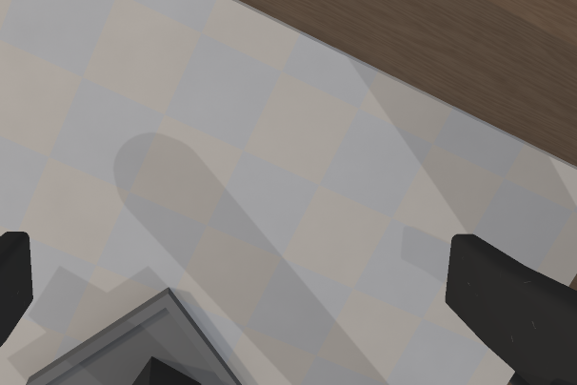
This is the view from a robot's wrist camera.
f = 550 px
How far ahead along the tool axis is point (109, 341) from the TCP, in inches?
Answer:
Looks like 9 inches.
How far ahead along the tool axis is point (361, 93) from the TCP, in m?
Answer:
Something like 0.24 meters.
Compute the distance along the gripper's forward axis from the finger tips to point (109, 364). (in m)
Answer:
Something like 0.23 meters.
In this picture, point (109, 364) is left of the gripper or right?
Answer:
Left!
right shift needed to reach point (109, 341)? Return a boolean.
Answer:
false
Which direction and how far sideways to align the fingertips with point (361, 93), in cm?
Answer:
Around 10 centimeters to the right.
